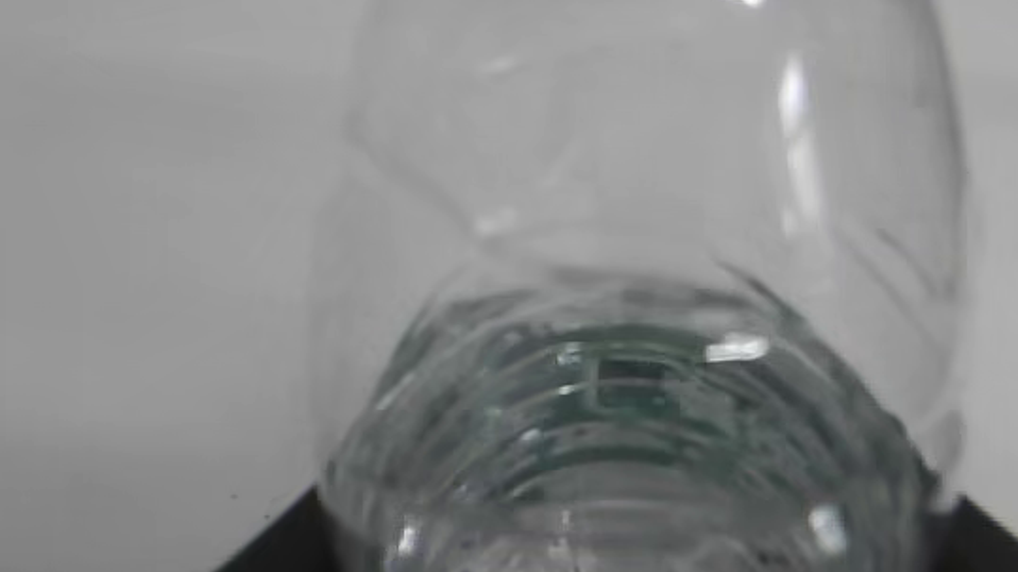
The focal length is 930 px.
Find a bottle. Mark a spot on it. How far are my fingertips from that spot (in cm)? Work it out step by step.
Where the fingertips would meet: pixel (625, 502), depth ≈ 12.0 cm
Bottle: pixel (643, 280), depth ≈ 27.9 cm
Ahead = object depth − fingertip depth = 27.9 − 12.0 = 15.9 cm
Right of the fingertips ≈ 0.9 cm
Down from the fingertips ≈ -2.0 cm
Distance = √(ahead² + right² + down²) = √(15.9² + 0.9² + (-2.0)²) = 16.1 cm
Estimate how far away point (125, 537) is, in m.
0.198
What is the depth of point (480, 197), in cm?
31.4
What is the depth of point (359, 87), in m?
0.375
